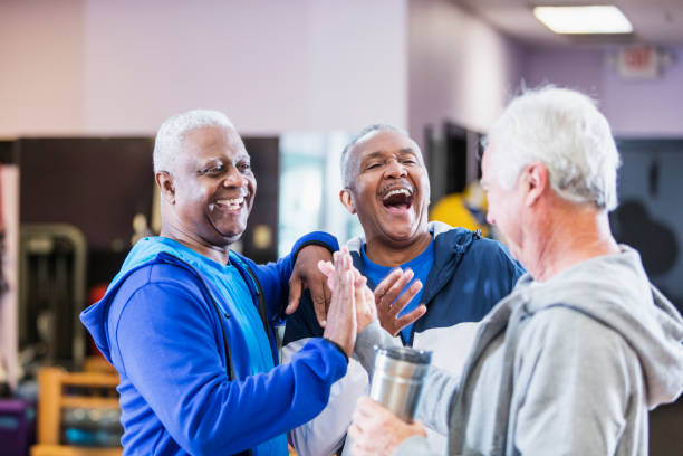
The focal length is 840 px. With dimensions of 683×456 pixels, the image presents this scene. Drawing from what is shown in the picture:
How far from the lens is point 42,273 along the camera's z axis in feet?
15.9

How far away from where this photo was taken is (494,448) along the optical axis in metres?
1.21

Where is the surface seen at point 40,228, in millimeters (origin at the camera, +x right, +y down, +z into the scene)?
(-1758, 3, 4902)

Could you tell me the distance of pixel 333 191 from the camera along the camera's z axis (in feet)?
14.2

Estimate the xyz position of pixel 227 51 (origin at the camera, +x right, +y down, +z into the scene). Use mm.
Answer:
(-665, -1022, 4875)

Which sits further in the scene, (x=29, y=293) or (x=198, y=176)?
(x=29, y=293)

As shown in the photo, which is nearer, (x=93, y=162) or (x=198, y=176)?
(x=198, y=176)

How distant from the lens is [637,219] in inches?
214

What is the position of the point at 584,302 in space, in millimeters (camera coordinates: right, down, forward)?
(321, 98, 1108)

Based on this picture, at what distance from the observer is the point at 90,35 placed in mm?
5055

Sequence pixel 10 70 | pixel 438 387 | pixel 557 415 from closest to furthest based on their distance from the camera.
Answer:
1. pixel 557 415
2. pixel 438 387
3. pixel 10 70

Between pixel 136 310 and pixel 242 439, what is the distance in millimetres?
290

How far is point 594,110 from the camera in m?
1.22

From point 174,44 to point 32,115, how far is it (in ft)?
3.43

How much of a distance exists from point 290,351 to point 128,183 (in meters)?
3.16

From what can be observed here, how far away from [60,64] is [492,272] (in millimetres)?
4011

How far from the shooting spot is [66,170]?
16.0 ft

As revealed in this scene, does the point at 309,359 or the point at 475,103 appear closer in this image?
the point at 309,359

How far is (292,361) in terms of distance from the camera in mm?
1468

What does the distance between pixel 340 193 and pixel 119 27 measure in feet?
11.1

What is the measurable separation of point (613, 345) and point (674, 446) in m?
3.68

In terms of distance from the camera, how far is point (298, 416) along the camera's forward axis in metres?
1.46

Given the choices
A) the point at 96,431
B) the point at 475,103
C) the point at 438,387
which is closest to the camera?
the point at 438,387
